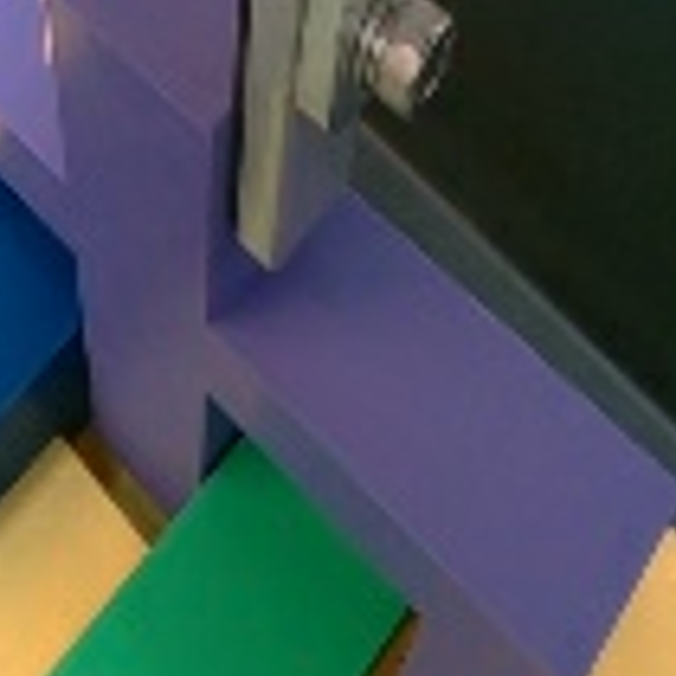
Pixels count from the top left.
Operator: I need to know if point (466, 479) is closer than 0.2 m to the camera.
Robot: Yep.
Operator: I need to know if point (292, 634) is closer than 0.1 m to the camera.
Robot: Nope.
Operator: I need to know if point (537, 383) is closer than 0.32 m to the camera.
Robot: Yep.
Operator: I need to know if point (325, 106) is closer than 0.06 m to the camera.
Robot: Nope.
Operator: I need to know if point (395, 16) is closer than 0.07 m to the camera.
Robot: Nope.
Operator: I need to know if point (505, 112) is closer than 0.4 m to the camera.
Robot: Yep.
